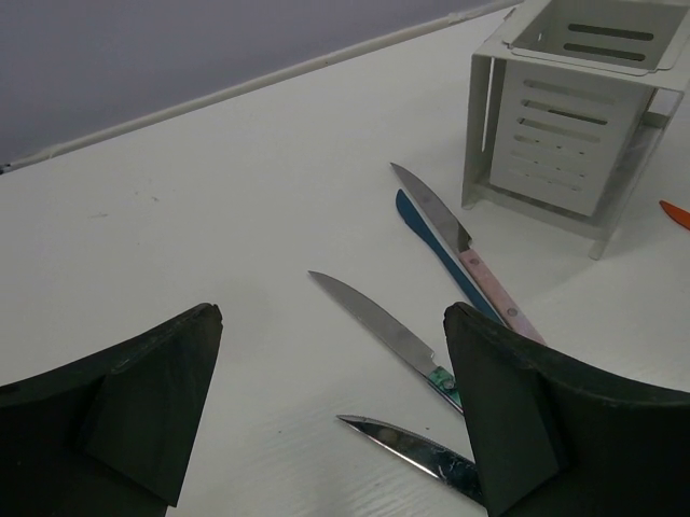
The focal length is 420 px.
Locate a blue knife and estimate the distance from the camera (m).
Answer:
(433, 246), 0.321 m

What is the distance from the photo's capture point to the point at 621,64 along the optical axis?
0.275 m

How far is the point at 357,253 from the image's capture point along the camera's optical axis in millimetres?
329

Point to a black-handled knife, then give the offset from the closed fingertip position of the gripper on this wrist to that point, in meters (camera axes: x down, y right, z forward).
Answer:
(415, 449), offset (0.087, 0.044, 0.085)

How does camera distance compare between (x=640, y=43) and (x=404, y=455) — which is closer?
(x=404, y=455)

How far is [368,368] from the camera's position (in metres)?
0.270

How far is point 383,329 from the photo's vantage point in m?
0.285

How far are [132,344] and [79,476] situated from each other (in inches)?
1.43

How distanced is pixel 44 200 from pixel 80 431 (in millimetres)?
455

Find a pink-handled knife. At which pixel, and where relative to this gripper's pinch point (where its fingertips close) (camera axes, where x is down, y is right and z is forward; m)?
[458,239], offset (-0.035, 0.090, 0.171)

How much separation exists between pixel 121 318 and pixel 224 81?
0.346 m

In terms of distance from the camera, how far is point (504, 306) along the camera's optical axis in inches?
10.93

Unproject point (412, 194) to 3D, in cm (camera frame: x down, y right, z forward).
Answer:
(-5.9, 5.4, 35.7)

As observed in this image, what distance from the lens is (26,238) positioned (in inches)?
15.67

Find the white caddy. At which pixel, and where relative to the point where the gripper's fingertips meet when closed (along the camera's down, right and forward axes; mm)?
(561, 119), offset (-102, 131, 97)

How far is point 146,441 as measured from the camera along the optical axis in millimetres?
97

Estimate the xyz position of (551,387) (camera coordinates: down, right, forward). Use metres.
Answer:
(0.022, 0.037, 0.076)

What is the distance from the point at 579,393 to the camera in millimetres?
70

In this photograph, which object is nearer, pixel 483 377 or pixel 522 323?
pixel 483 377

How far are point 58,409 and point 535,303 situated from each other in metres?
0.274

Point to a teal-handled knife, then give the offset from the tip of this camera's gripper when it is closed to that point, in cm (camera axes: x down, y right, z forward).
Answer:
(380,326), offset (2.6, 2.7, 13.7)

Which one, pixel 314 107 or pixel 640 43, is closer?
pixel 640 43
